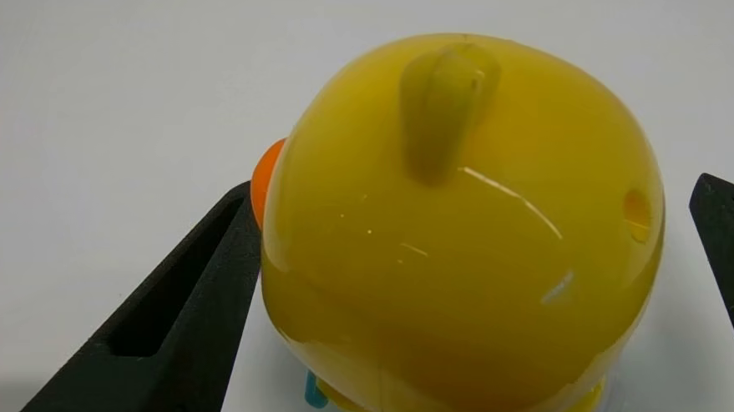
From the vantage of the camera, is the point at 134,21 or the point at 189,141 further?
the point at 134,21

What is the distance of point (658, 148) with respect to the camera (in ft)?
0.627

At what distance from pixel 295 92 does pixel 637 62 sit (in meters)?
0.143

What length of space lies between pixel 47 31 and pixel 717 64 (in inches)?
11.82

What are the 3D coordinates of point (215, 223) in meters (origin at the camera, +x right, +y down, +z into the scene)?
(-0.028, 0.003, 0.105)

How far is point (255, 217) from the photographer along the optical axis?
111 millimetres

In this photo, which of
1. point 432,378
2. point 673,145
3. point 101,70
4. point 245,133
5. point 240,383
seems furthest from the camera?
point 101,70

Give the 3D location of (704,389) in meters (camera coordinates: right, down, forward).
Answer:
(0.099, 0.054, 0.146)

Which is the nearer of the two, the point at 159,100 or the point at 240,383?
the point at 240,383

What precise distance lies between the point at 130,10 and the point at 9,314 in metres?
0.151

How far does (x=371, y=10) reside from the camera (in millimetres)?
252

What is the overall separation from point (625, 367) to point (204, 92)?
19.3 cm

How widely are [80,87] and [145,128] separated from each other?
4.3 cm

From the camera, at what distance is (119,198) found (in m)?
0.214

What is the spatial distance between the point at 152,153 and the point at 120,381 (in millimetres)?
165

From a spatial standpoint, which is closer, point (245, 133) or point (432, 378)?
point (432, 378)

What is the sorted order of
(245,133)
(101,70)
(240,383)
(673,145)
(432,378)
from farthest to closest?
(101,70) > (245,133) > (673,145) > (240,383) > (432,378)

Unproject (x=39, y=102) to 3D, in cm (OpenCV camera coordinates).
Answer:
(-13.7, -4.4, 24.7)

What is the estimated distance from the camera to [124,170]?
0.725ft

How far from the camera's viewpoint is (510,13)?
240 millimetres

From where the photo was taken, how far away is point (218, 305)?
93 millimetres

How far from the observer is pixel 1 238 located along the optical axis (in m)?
0.212

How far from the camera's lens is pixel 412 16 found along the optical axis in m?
0.247
